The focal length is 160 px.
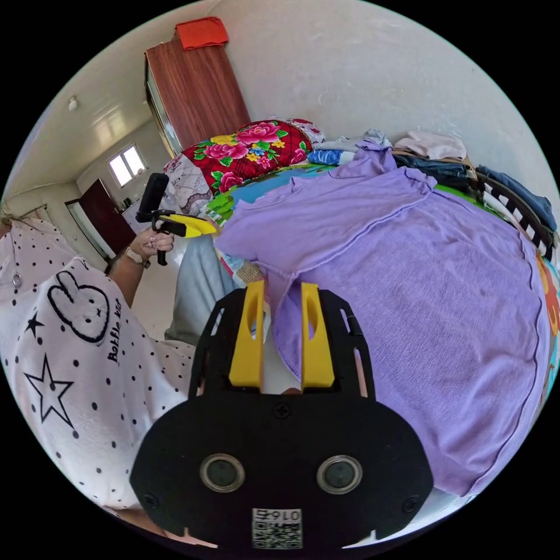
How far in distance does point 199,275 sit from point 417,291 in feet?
1.684

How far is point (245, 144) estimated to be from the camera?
788mm

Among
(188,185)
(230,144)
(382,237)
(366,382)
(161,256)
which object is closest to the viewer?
(366,382)

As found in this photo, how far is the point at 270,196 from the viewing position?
1.657 feet

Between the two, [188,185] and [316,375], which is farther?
[188,185]

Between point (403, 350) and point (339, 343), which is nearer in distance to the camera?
point (339, 343)

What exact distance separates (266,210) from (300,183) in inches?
8.61

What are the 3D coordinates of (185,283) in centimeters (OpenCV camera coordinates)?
(-28.1, -0.6, 45.5)

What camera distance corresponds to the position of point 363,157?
1.754 feet

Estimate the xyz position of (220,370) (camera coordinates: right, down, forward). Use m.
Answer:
(-0.025, 0.036, 0.063)

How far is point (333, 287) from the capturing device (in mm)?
215

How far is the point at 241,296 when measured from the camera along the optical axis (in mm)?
101

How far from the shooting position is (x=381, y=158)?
502 mm

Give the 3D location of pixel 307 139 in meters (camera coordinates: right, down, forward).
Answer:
(0.191, -0.966, 0.828)

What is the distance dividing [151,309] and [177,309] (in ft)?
4.430

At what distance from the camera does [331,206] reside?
355 mm

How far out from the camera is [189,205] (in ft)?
2.228

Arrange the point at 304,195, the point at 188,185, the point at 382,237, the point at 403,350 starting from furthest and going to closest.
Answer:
the point at 188,185, the point at 304,195, the point at 382,237, the point at 403,350

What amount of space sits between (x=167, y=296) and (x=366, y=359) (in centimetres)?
174.7

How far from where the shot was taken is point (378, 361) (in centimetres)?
14.4

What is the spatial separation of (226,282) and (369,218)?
0.454 metres

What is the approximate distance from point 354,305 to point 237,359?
16.6 centimetres

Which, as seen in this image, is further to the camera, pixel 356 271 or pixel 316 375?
pixel 356 271
